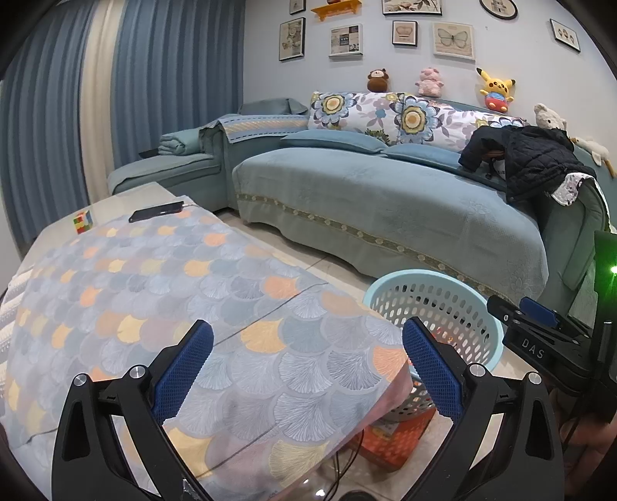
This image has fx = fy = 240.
Question: between the spot at pixel (365,94) and the spot at pixel (320,166) which is further from camera
Answer: spot at pixel (365,94)

Question: How much extra distance from the camera does the spot at pixel (240,268) have compared with the spot at pixel (297,405)? Measure in millimetres.
Answer: 168

Question: Quick sanity check: the spot at pixel (384,253) more than 1300 millimetres out from the camera? (yes/no)
Answer: no

Question: Can you tell how far the spot at pixel (257,238) is from the camera? Measure in millimetres.
Answer: 1250

Question: Work out how far the spot at pixel (436,111) is from the camera's viewpoint. Measure in millimetres.
Answer: 943

